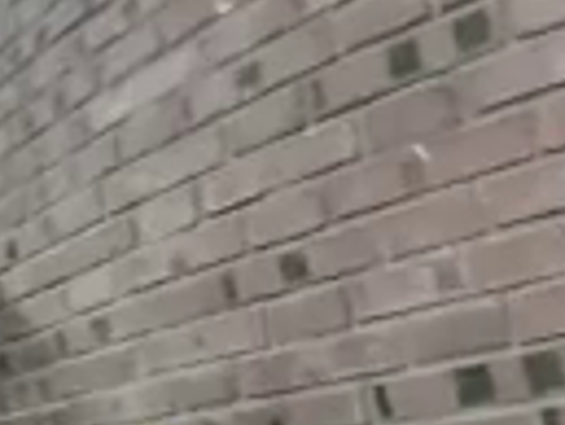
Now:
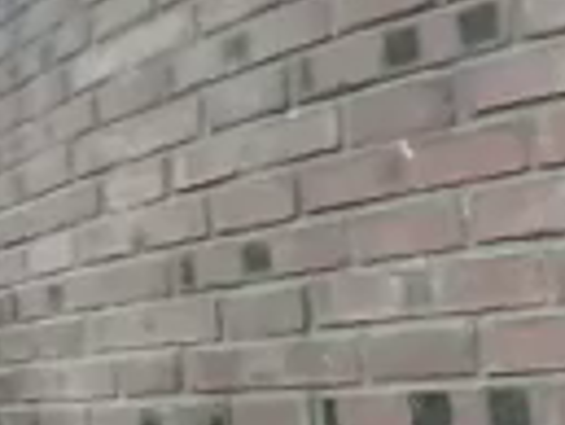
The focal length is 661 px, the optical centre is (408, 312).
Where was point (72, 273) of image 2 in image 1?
[115, 305]
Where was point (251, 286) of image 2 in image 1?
[292, 294]
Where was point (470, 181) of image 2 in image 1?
[483, 173]
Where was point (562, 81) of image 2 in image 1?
[555, 73]
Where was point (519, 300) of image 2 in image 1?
[540, 273]
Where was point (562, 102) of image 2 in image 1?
[557, 93]
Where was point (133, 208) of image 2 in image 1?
[168, 236]
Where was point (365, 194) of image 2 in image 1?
[388, 197]
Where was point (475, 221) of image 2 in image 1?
[492, 208]
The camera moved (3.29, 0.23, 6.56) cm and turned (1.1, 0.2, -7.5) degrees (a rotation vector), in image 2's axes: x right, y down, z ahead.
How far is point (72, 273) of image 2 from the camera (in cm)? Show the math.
In image 1: (115, 305)
Lens distortion: too large to triangulate
Depth ≈ 81.1 cm
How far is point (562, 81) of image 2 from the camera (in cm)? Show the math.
In image 1: (555, 73)
Lens distortion: too large to triangulate
Depth ≈ 53.3 cm
